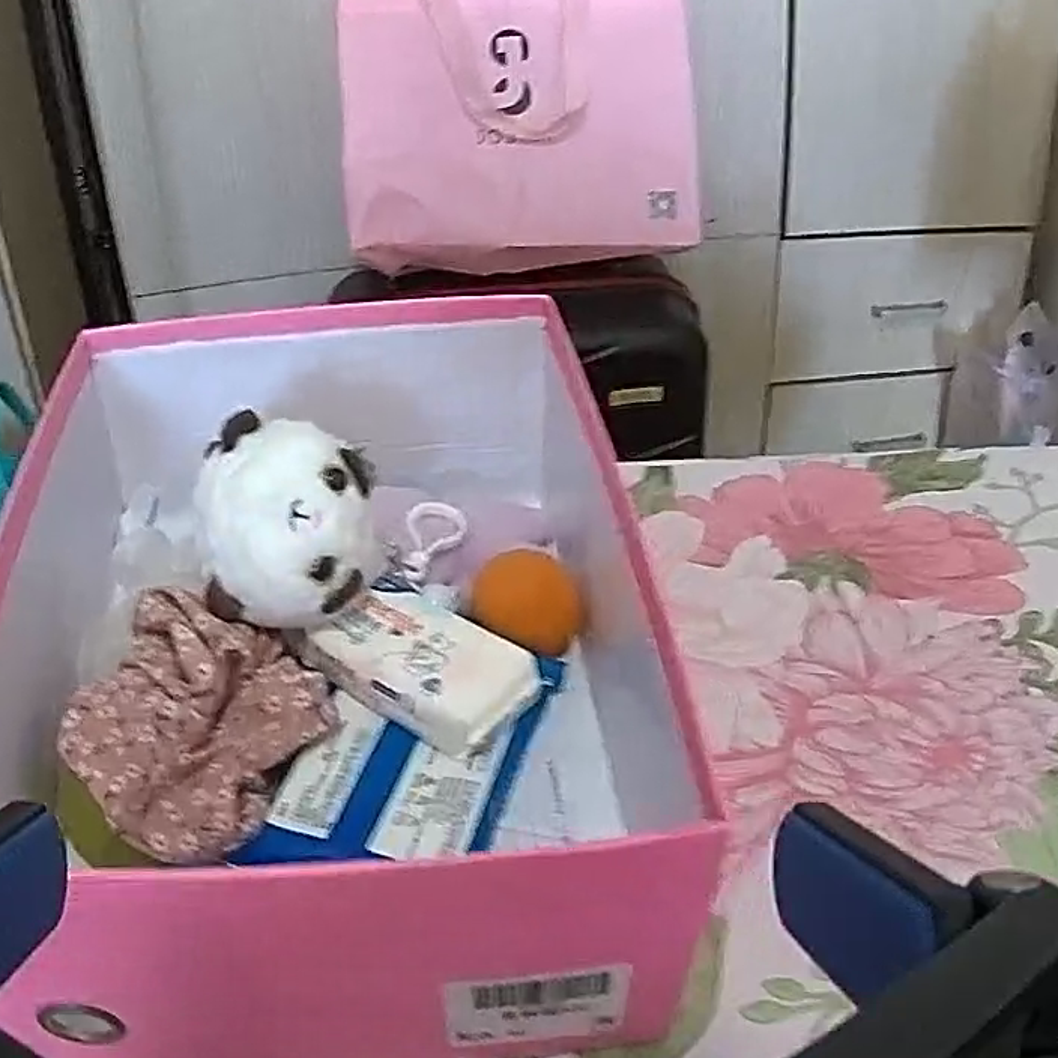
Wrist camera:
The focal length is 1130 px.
After rotating the picture half a turn, is the orange ball near (525, 597) on the left or right of the white panda plush near (283, 496)?
A) right
B) left
Answer: B) left
Is a leftward sweep from the image centre the one that risks meeting the pink box near (232, 971)?
A) yes
B) no
Answer: A) yes
After the white panda plush near (283, 496) and the orange ball near (525, 597) trade places, the white panda plush near (283, 496) ends up on which side of where it started in the image, right or left?
A) left
B) right
Answer: B) right
